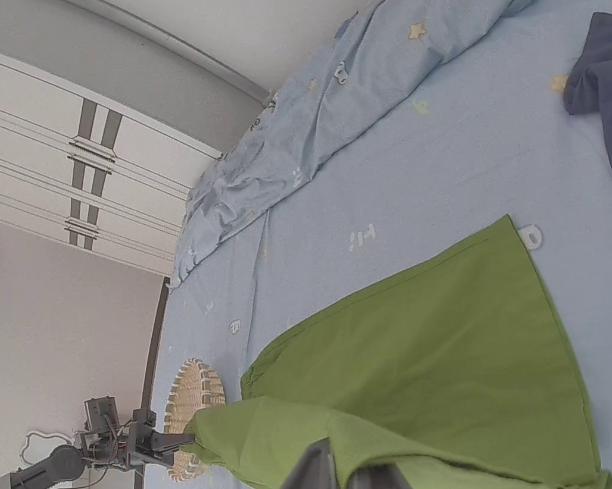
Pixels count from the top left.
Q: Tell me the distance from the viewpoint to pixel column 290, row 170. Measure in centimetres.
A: It's roughly 69.2 centimetres from the lens.
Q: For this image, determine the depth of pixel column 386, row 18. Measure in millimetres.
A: The camera is 525 millimetres from pixel column 386, row 18.
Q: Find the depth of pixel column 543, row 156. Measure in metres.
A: 0.268 metres, roughly.
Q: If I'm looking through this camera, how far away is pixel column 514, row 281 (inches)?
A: Depth: 9.9 inches.
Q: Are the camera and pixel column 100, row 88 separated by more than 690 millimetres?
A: yep
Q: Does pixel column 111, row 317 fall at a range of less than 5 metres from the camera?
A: yep
